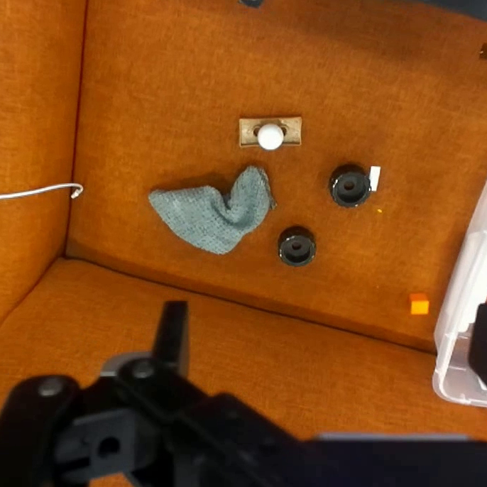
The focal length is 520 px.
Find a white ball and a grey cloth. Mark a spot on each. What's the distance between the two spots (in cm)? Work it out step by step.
White ball: at (269, 132), depth: about 73.0 cm
Grey cloth: at (209, 217), depth: about 76.7 cm
Offset across the image: about 14.5 cm
Depth offset = 76.7 - 73.0 = 3.7 cm
Distance = sqrt(offset across the image^2 + depth offset^2) = sqrt(14.5^2 + 3.7^2) = 15.0 cm
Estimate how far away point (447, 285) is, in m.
0.851
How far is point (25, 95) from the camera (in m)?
0.658
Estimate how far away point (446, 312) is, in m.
0.819
